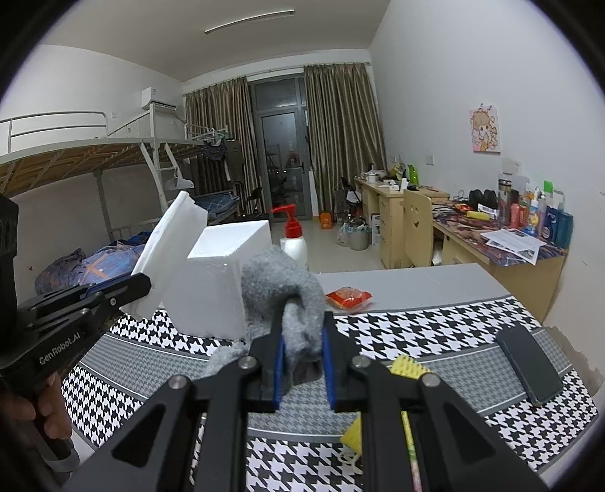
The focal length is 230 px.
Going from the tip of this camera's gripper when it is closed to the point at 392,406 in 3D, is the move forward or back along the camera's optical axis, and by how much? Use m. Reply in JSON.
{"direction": "back", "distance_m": 0.078}

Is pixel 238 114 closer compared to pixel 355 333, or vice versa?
pixel 355 333

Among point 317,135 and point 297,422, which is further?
point 317,135

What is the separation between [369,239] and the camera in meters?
2.622

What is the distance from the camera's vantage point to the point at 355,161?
348.2cm

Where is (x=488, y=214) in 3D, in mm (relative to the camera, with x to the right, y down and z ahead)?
(941, -220, 883)

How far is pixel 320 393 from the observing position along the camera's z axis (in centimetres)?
26.2

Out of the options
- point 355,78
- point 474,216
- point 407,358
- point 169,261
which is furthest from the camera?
point 355,78

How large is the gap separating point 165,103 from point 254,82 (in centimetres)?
155.9

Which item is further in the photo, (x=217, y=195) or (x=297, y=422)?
(x=217, y=195)

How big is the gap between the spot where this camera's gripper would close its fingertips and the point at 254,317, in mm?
30

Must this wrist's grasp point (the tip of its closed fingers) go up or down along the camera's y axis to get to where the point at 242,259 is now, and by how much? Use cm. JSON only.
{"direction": "up", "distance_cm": 3.5}

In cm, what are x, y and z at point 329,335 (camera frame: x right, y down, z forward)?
(1.1, 3.2, 9.3)

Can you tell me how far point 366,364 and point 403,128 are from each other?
3.062m

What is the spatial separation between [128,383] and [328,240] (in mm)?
2838

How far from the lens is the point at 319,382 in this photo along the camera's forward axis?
27.7cm

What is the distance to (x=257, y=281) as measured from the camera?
126 millimetres

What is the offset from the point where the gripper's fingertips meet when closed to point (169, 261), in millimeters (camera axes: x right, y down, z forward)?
(-115, -34, 47)

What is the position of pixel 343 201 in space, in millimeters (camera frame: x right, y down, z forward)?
(597, -831, 3309)

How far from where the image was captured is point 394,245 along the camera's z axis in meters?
1.802

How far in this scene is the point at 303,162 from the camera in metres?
3.723

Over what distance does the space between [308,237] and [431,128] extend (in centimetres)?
209.8

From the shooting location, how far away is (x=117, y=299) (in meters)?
0.124

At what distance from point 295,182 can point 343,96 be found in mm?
1741

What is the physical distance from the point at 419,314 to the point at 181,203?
405 millimetres

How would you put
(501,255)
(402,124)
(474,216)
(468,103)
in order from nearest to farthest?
(501,255) < (474,216) < (468,103) < (402,124)

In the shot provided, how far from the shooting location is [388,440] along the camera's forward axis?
1.59 inches
